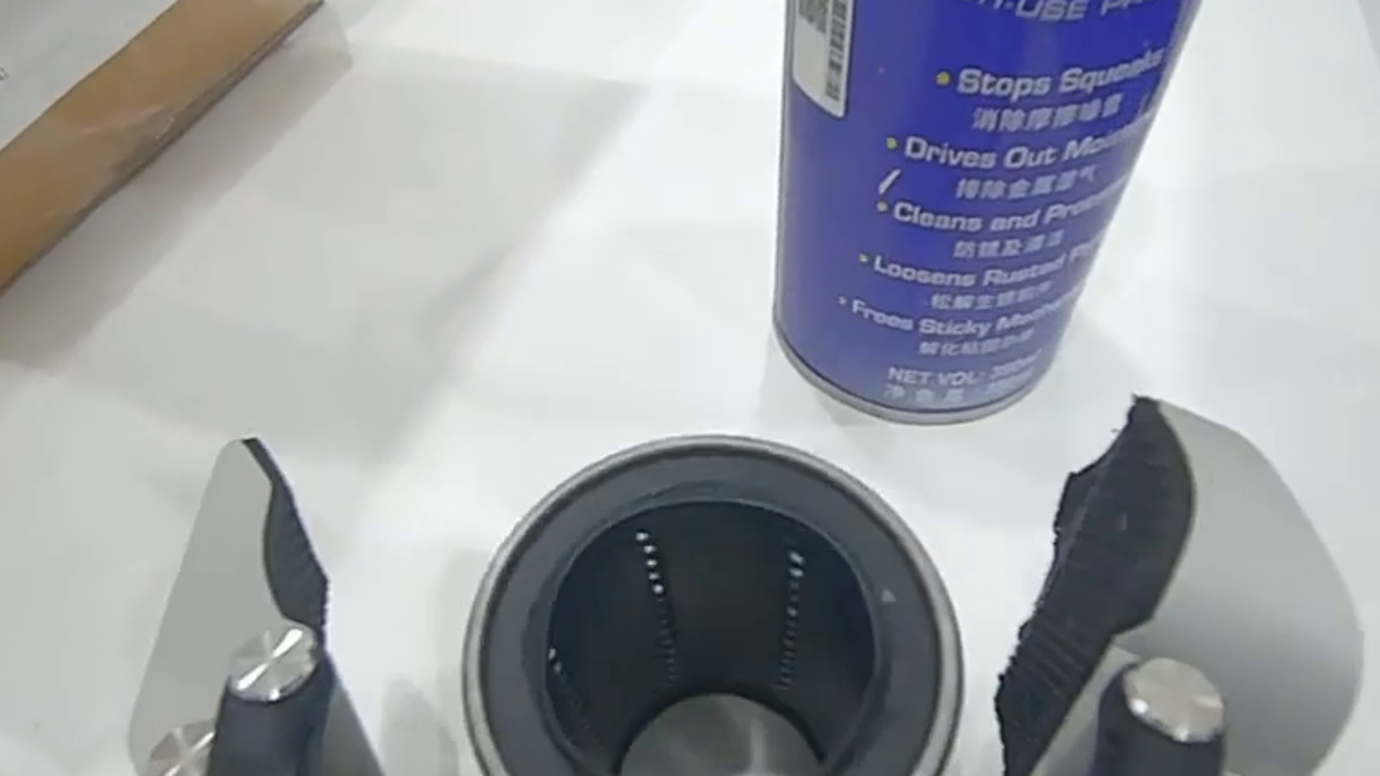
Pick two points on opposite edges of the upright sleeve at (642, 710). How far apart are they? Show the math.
Actual size ≈ 5.7 cm
Edge pixels: (466, 724), (963, 687)
Size in the image = sqrt((963 - 466)^2 + (724 - 687)^2) = 498 px
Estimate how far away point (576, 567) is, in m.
0.114
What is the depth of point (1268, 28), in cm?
26.7
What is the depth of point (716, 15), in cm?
29.7
